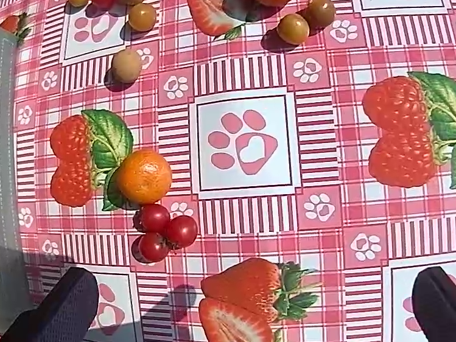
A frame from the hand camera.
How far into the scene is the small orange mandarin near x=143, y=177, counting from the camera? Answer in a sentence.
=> The z-distance from the camera to the small orange mandarin near x=143, y=177 is 242mm.
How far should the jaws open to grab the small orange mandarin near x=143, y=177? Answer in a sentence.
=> The small orange mandarin near x=143, y=177 measures 36mm across.
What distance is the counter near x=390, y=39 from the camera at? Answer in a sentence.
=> In camera coordinates, the counter near x=390, y=39 has a depth of 247mm.
